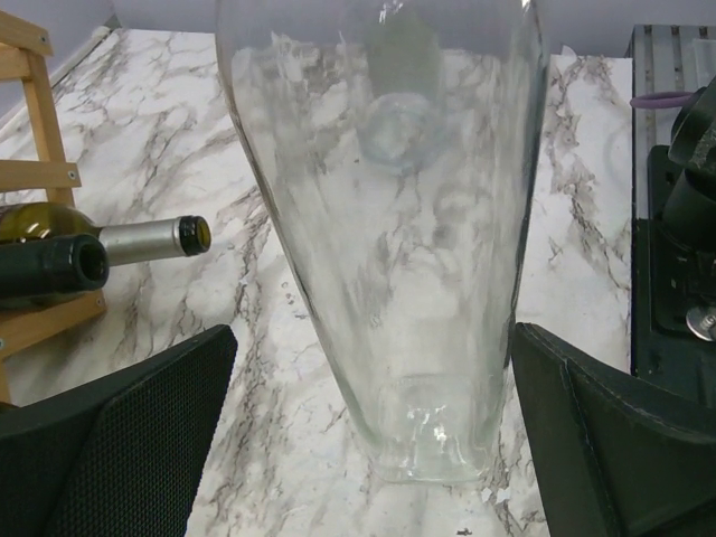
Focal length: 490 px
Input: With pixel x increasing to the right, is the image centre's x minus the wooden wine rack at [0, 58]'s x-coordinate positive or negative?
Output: positive
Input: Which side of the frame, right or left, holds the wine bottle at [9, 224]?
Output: left
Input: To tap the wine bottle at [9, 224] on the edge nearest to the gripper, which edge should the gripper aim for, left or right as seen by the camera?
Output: right
